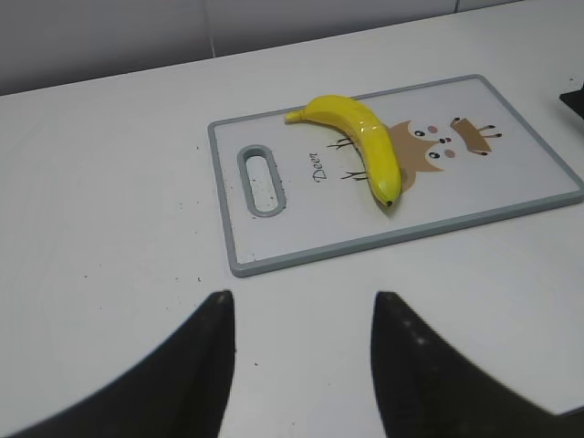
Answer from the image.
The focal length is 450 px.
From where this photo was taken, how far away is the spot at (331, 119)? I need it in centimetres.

approximately 50.9 centimetres

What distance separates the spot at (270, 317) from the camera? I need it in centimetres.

approximately 37.6 centimetres

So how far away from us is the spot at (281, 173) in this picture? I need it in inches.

approximately 18.8 inches

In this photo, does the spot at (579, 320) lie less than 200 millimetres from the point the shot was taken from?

no

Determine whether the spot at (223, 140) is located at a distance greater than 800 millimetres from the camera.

no

